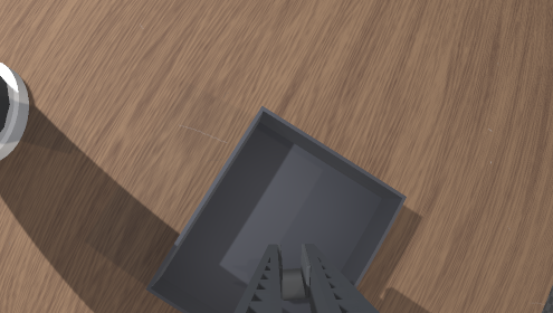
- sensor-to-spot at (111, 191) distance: 26.0 centimeters
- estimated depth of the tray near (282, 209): 27.1 centimeters
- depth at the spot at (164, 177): 26.6 centimeters
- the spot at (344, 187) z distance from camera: 27.9 centimeters
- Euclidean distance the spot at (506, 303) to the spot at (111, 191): 37.5 centimeters
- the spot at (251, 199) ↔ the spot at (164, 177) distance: 6.8 centimeters
